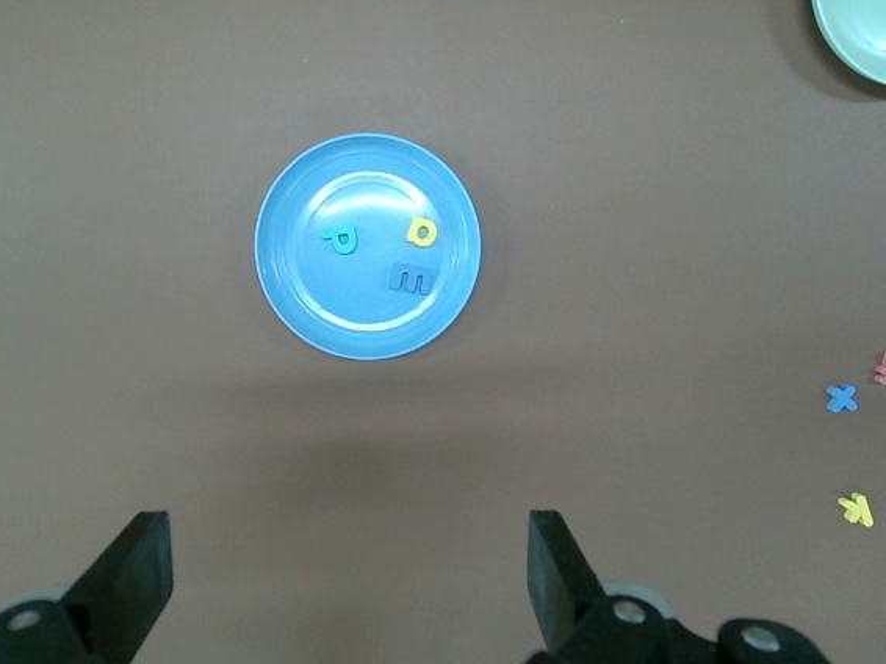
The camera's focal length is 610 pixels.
For the fingertips to be even with the blue plate at column 354, row 317, the arm must advance 39.1 cm.
In the gripper's frame, the blue plate at column 354, row 317 sits relative to its pointing line, up or down, at 0.8 cm up.
